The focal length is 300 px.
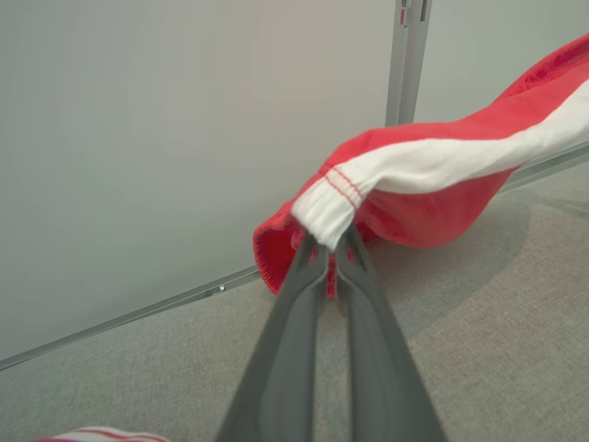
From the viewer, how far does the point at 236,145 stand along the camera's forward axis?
15.92 inches

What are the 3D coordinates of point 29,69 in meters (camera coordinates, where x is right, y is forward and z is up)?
(-0.237, 0.271, 0.136)

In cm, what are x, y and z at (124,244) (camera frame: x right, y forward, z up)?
(-22.9, 42.3, -3.1)

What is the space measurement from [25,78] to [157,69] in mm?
113

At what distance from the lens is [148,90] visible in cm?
32.3

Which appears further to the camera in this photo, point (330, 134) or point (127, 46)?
point (330, 134)

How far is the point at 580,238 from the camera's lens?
196 mm

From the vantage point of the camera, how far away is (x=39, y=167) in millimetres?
324

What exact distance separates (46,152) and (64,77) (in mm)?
81

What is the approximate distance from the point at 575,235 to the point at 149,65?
0.41 m

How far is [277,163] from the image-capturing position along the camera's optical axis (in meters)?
0.45

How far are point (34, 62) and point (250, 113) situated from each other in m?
0.21

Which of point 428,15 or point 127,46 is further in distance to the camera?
point 428,15

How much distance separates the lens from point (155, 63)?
311 mm

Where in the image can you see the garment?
(432,196)

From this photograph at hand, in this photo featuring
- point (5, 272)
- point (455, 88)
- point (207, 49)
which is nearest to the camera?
point (207, 49)

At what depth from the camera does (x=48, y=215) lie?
0.36 m

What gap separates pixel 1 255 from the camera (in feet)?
1.18
